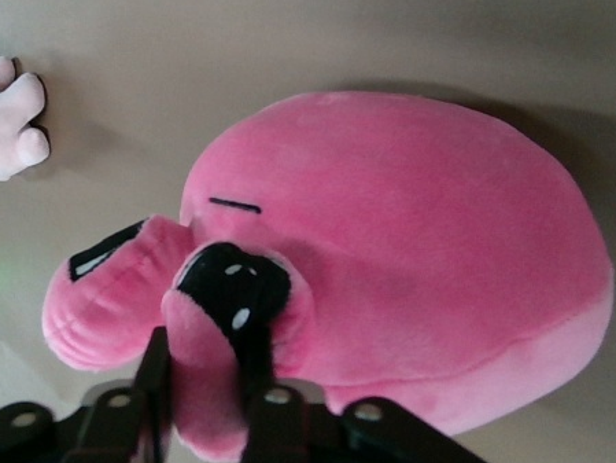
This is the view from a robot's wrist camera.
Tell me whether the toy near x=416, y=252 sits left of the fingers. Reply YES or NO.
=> NO
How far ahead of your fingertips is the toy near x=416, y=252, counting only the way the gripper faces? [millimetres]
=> 25
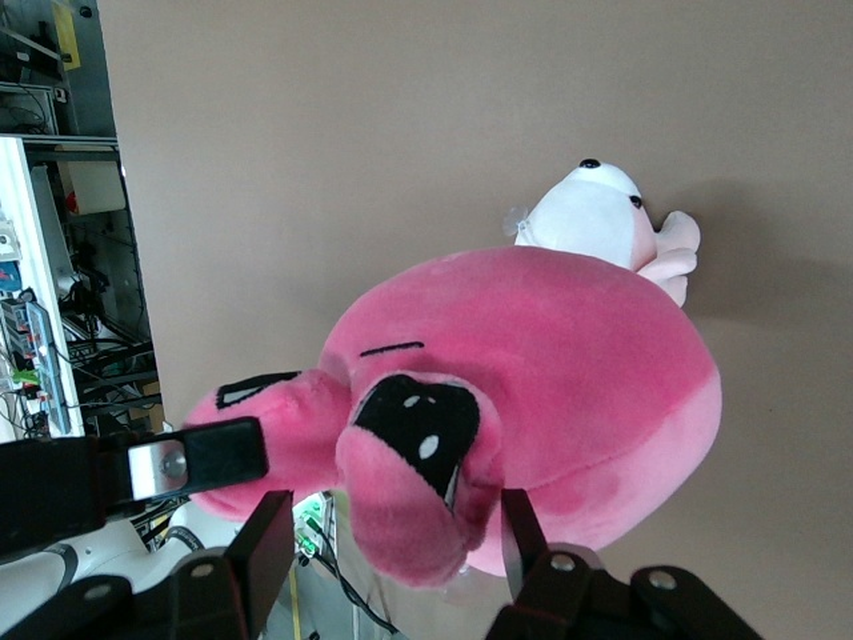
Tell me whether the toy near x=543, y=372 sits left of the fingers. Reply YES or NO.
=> NO
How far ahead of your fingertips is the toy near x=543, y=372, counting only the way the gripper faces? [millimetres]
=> 25
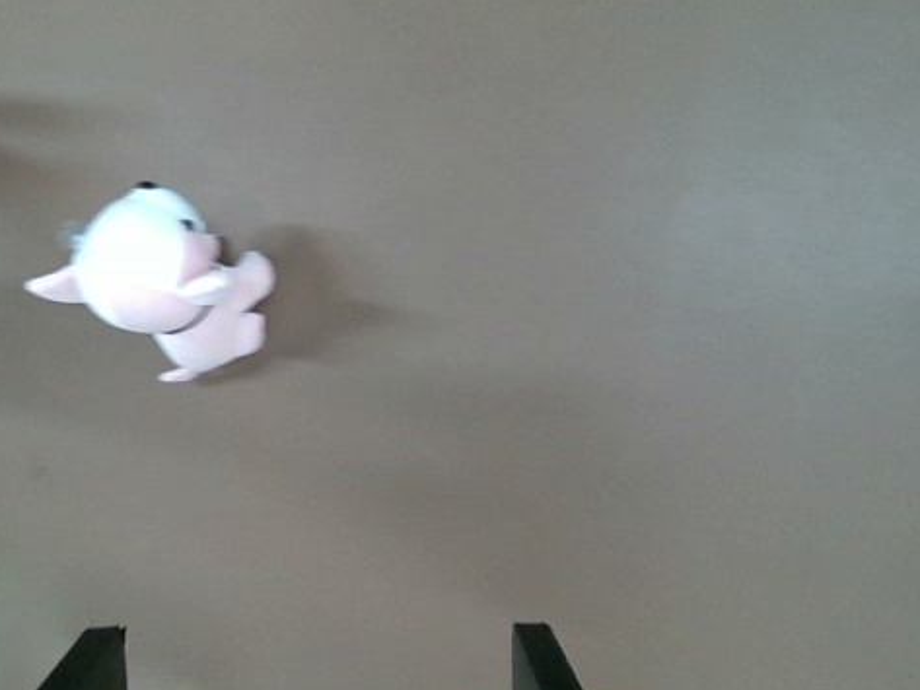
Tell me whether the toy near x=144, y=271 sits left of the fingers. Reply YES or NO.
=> YES
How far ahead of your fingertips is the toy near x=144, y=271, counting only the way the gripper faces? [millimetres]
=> 403
